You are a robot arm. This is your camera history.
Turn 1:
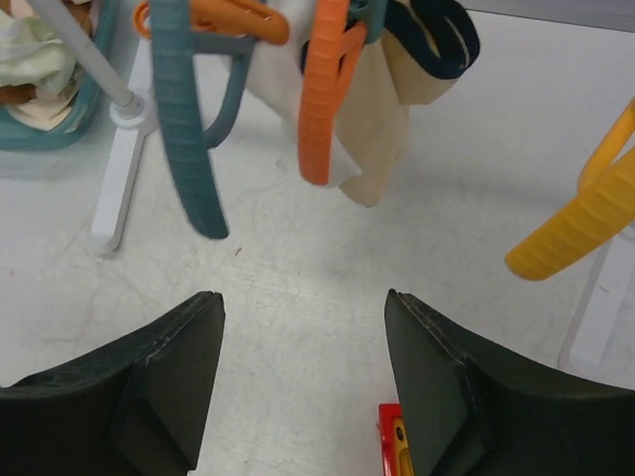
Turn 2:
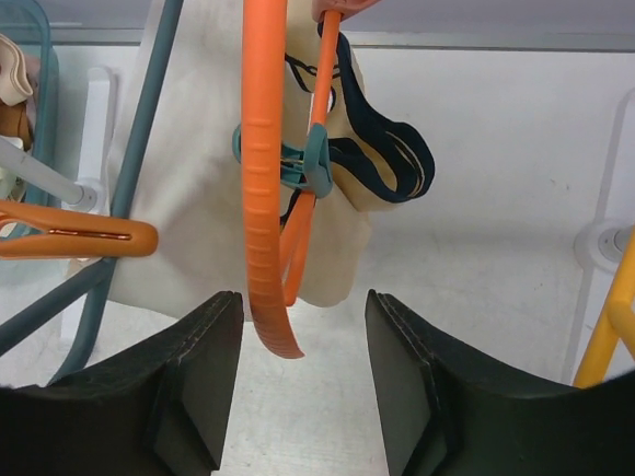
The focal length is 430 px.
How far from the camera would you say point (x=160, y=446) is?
Approx. 0.069 meters
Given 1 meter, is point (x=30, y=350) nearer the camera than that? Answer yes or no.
Yes
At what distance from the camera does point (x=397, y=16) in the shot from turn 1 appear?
Approx. 0.234 meters
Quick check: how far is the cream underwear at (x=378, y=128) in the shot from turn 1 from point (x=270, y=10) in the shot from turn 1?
Approx. 0.132 meters
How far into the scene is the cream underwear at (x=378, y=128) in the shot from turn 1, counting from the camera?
Approx. 0.282 meters
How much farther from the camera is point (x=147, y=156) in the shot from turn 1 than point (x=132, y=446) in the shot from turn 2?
0.482 meters
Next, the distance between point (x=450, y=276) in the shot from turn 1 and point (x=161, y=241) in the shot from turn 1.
Approx. 0.338 meters
